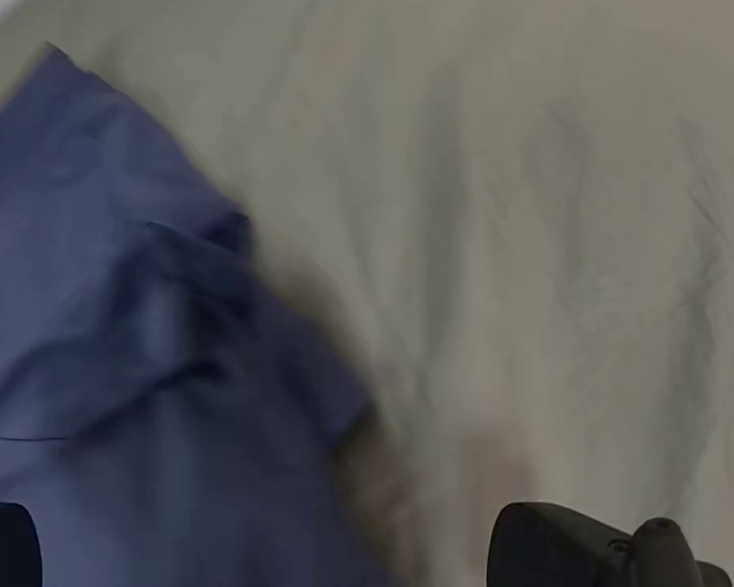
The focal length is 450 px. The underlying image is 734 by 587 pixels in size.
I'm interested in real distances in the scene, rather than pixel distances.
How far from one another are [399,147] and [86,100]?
205 millimetres

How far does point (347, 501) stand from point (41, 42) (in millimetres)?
505

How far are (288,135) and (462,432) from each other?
0.133 metres

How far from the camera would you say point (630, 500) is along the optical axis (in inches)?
4.12

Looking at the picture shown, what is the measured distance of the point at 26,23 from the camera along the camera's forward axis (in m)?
0.395

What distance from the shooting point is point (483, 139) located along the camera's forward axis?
0.513 feet

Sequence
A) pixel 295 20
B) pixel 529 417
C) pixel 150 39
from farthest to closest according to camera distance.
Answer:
pixel 150 39
pixel 295 20
pixel 529 417

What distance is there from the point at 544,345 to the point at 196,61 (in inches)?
8.89

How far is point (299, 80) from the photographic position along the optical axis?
19.0 centimetres

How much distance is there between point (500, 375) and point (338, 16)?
0.613 feet

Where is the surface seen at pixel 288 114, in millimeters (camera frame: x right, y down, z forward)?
(-31, -78, 183)

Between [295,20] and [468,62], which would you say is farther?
[295,20]

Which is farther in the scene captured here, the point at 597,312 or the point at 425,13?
the point at 425,13

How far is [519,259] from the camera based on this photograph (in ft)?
0.451

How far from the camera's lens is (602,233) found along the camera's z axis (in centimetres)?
13.4

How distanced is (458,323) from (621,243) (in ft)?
0.197

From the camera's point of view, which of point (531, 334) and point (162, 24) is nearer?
point (531, 334)

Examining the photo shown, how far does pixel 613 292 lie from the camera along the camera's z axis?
127mm

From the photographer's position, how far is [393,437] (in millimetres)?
126

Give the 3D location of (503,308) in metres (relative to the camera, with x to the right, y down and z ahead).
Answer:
(0.041, 0.004, 0.133)

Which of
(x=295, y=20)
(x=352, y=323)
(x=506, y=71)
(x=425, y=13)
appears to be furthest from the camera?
(x=295, y=20)

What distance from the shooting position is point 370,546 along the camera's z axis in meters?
0.118

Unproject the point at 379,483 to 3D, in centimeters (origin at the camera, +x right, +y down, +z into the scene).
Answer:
(0.5, 5.4, 12.2)
